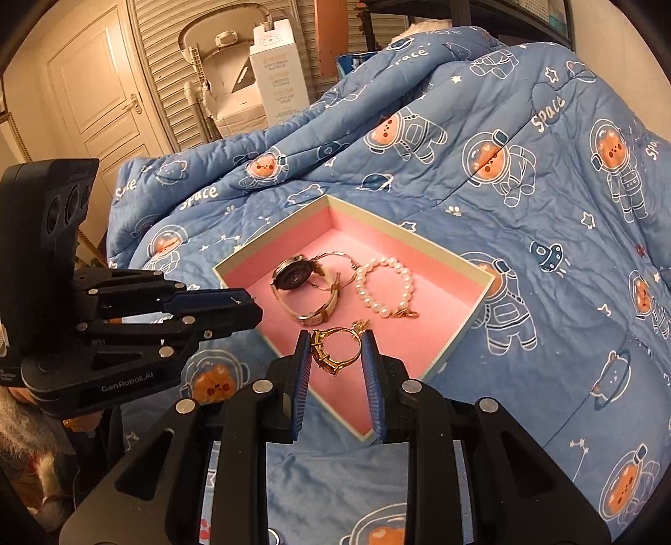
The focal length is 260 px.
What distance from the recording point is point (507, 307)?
0.199 metres

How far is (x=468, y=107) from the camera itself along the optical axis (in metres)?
0.239

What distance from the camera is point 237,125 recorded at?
1.023m

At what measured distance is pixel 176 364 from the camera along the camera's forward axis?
0.093 m

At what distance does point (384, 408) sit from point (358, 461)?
112mm

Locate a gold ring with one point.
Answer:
(336, 350)

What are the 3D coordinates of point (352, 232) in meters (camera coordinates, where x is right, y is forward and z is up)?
(0.020, 0.289, 0.043)

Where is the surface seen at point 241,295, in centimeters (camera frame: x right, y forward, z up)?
(-6.1, 16.1, -1.6)

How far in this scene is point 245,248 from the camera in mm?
241

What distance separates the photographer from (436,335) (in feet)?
0.648

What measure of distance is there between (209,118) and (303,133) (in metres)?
1.087

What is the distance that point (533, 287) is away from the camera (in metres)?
0.205

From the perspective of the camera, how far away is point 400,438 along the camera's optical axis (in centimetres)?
6.5

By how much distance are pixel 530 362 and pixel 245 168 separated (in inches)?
17.70

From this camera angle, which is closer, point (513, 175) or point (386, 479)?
point (386, 479)

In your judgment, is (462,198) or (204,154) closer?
(462,198)

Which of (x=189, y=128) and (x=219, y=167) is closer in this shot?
(x=219, y=167)

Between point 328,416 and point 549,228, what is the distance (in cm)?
32.1
